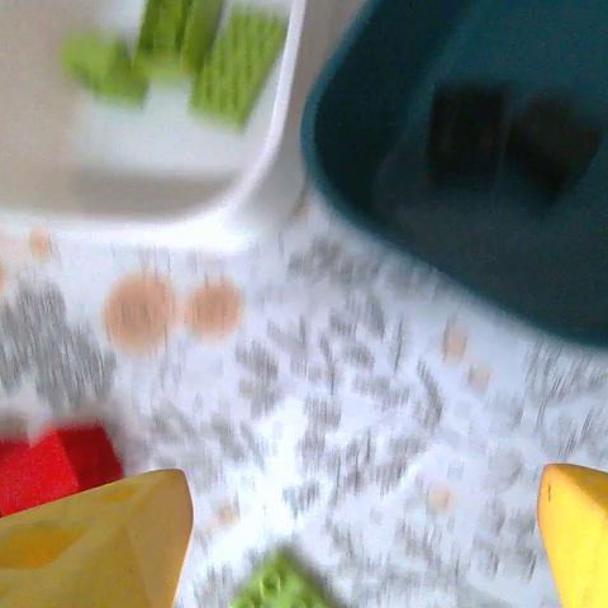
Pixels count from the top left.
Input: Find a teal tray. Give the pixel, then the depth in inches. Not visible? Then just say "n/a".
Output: (x=483, y=271), 8.8 inches
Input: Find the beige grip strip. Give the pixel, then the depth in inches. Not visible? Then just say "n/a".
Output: n/a
